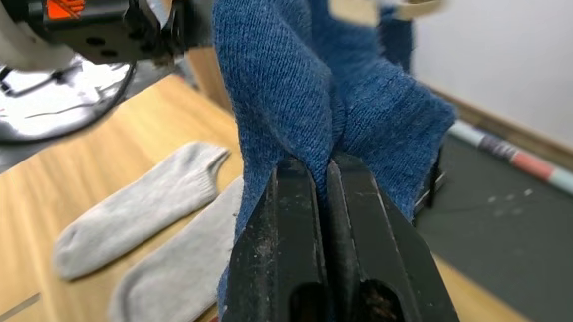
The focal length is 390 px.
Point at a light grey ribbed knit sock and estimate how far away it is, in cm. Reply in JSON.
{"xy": [178, 186], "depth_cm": 40.0}
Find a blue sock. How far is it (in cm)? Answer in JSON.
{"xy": [314, 90], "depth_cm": 10.2}
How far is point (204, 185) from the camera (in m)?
0.391
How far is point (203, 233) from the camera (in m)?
0.348
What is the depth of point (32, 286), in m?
0.361
